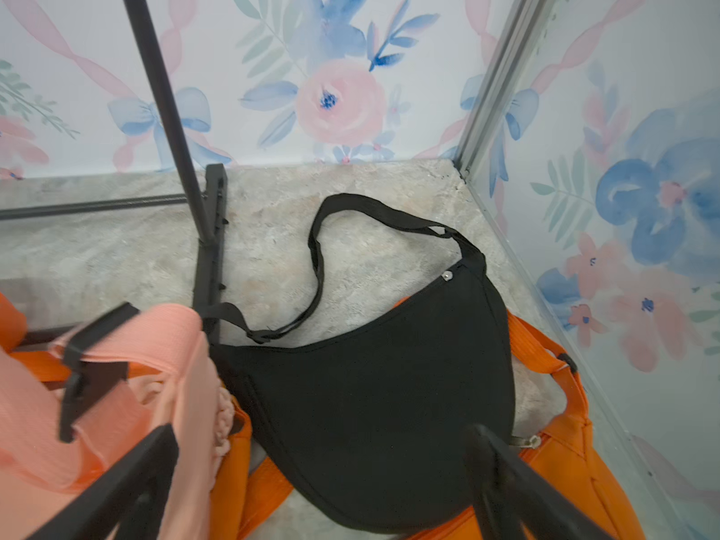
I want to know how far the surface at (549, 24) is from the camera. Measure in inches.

The depth is 16in.

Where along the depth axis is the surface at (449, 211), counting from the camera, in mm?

I'd estimate 475mm.

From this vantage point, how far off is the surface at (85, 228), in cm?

37cm or so.

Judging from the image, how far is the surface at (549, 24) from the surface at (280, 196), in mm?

Around 410mm, point to point.

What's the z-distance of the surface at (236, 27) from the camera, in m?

Somewhere near 0.37m.

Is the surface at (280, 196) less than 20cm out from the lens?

no

